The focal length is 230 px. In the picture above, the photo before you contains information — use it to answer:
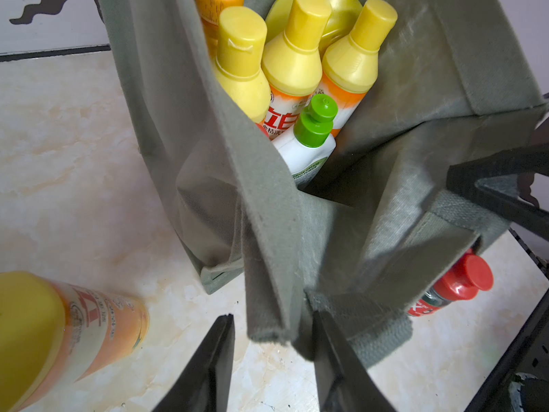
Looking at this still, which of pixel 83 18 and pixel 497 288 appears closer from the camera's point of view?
pixel 83 18

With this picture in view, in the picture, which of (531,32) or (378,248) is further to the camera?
(531,32)

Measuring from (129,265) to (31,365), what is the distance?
0.212 metres

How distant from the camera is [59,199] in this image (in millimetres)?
280

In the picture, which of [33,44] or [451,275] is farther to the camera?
[33,44]

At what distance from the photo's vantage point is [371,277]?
0.140m

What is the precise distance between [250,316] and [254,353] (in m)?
0.236

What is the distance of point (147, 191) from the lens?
0.313 m

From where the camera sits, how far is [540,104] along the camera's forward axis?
14.5 cm

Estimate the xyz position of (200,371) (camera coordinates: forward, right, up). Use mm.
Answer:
(64, -20, -42)

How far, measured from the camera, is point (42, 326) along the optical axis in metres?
0.088

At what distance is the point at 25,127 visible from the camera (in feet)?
0.983

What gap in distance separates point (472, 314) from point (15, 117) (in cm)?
72.8

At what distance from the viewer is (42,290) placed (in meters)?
0.095

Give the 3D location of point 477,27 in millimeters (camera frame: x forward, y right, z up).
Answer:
(153, 138, 113)

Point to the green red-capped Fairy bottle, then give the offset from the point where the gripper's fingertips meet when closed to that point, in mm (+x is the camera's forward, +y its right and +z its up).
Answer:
[455,285], offset (57, 120, -2)

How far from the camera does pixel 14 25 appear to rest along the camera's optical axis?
0.334 meters

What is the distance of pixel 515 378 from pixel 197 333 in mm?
455
